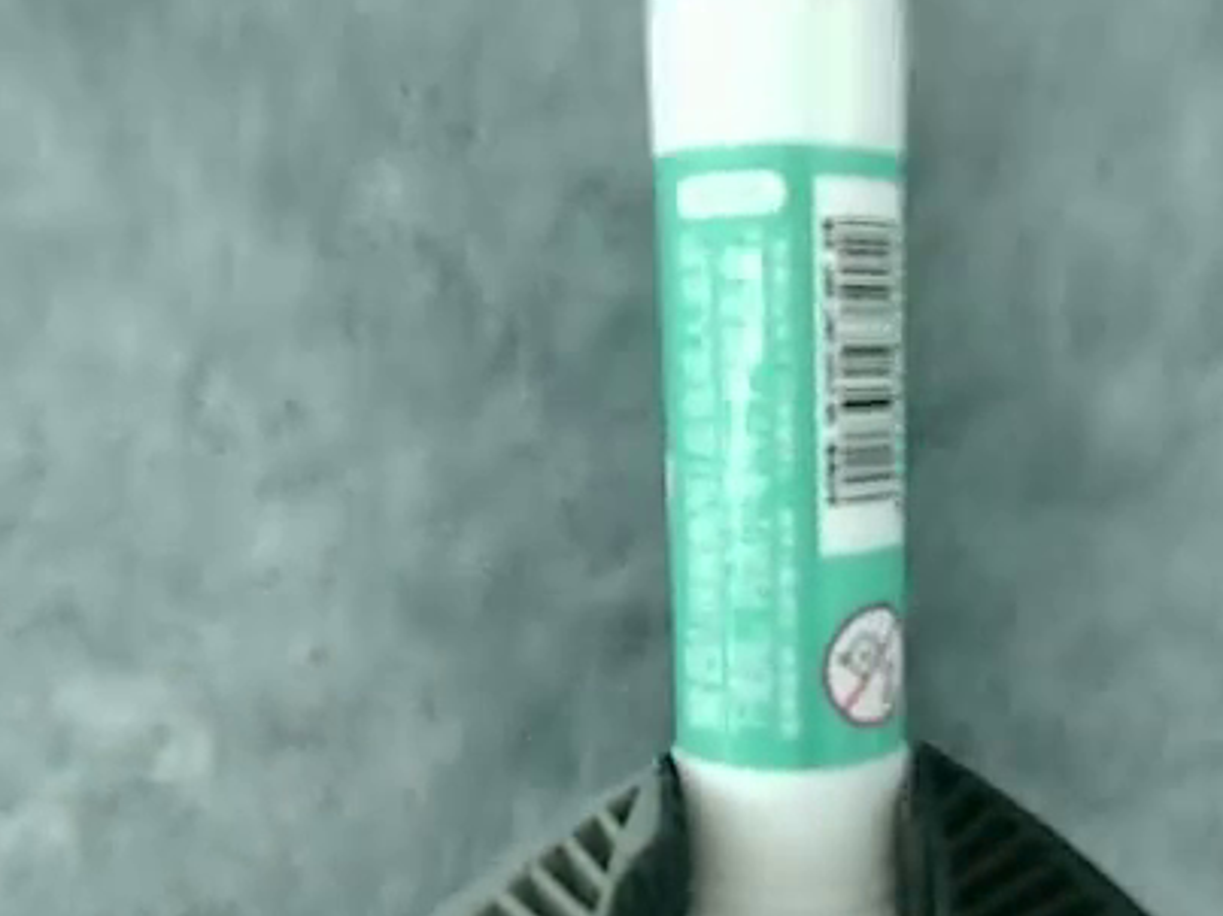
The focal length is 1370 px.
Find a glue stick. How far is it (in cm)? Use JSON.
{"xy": [772, 59], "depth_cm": 9.4}
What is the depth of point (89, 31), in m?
0.105
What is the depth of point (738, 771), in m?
0.111
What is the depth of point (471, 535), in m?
0.112
